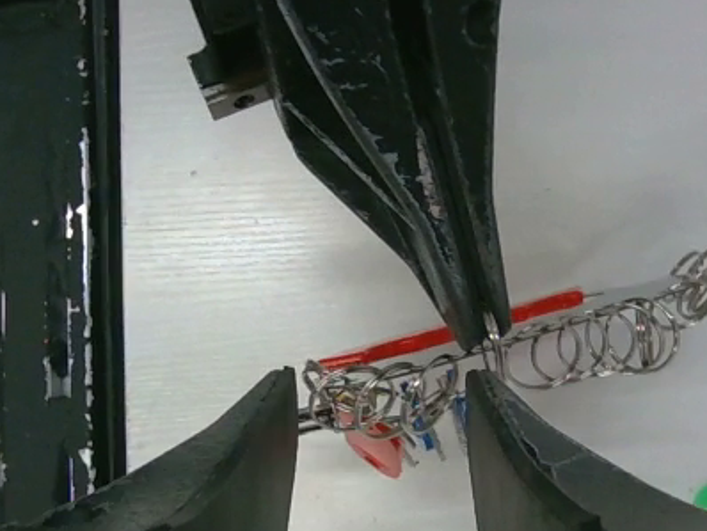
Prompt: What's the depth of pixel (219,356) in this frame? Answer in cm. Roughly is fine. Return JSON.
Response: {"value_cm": 30}

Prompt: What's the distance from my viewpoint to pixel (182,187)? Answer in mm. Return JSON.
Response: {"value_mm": 317}

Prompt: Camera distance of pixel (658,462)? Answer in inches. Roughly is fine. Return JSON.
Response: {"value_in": 11}

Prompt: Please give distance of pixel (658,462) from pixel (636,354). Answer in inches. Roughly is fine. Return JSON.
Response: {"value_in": 2}

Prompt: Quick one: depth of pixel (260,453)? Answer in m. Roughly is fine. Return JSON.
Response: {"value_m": 0.10}

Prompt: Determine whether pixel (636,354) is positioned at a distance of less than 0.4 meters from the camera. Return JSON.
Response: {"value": true}

